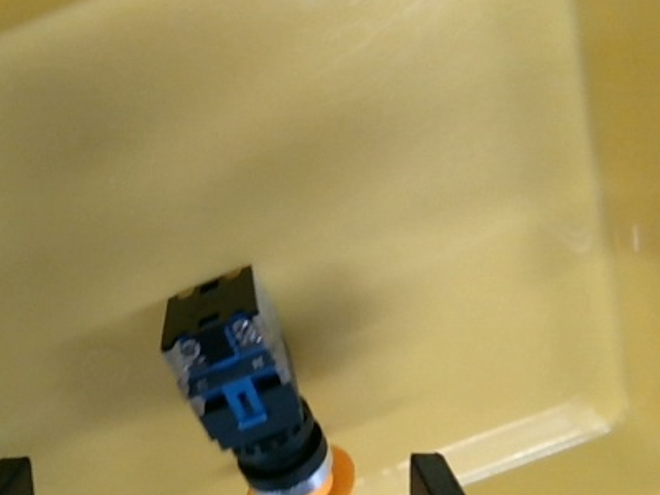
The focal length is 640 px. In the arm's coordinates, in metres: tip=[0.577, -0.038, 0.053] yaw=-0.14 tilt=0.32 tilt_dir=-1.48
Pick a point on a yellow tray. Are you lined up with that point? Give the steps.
Yellow tray: at (410, 75)
Where the gripper would land: (220, 415)
Gap right in the image ≈ 0.058 m
Gap up in the image ≈ 0.088 m
Image right, in the arm's axes = (cos(yaw), sin(yaw)) = (cos(-0.14), sin(-0.14)) = (0.990, -0.140)
Image up, in the arm's axes = (-sin(yaw), cos(yaw)) = (0.140, 0.990)
Move = gap right · image right + gap up · image up = 0.058 · (0.990, -0.140) + 0.088 · (0.140, 0.990) = (0.070, 0.079) m
Goal = tip + move = (0.577, -0.038) + (0.070, 0.079) = (0.647, 0.041) m
Distance to move = √(0.070² + 0.079²) = 0.106 m
Lined up (within 0.02 m)? 0.106 ≥ 0.02, so no
